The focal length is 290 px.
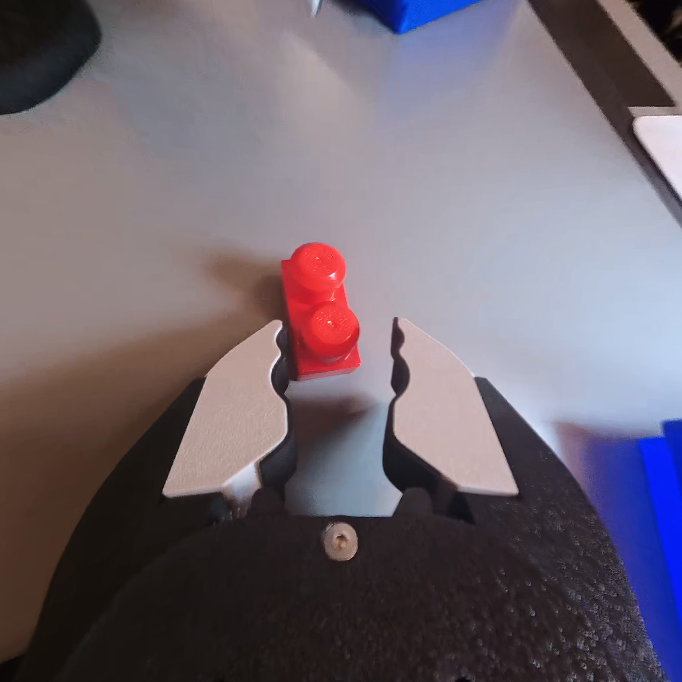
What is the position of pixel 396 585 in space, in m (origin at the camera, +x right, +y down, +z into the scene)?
(0.009, 0.038, 0.045)

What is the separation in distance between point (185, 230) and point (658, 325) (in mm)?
341

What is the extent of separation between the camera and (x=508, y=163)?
243 millimetres

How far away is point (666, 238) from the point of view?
25.4 centimetres

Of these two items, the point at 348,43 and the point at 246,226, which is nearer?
the point at 246,226

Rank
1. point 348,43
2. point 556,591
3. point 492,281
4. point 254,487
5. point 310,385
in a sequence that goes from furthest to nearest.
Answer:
point 348,43 → point 492,281 → point 310,385 → point 254,487 → point 556,591

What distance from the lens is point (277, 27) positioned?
239mm

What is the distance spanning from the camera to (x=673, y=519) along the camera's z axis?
0.500 feet

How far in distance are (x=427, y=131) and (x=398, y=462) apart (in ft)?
0.877

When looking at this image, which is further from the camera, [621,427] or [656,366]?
[656,366]

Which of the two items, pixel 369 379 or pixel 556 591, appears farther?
pixel 369 379

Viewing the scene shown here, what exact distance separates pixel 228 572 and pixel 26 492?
0.135m

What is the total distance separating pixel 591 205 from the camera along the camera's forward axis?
0.248 m

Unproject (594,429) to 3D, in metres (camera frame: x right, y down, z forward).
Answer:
(0.159, 0.056, 0.180)

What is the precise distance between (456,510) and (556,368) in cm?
17.3

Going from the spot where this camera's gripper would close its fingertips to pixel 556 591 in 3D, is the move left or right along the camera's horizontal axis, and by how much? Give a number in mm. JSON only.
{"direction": "right", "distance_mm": 34}

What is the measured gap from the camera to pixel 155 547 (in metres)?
0.052

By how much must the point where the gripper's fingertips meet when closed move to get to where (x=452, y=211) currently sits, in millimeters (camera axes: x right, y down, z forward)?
(84, -89, 70)

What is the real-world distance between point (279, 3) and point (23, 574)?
41.3 centimetres

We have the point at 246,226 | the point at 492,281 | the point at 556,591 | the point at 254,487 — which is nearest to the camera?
the point at 556,591

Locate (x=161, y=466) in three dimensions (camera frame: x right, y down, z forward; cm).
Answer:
(-4.1, 2.9, 6.6)

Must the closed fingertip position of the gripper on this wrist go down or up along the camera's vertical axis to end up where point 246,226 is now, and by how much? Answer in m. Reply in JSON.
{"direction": "up", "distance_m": 0.063}

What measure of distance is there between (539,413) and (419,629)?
0.175m

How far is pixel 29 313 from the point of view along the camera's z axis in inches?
5.44

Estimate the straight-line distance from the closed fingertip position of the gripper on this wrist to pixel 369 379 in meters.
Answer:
0.039

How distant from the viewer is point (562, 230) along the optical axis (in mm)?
230

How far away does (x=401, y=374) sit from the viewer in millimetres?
100
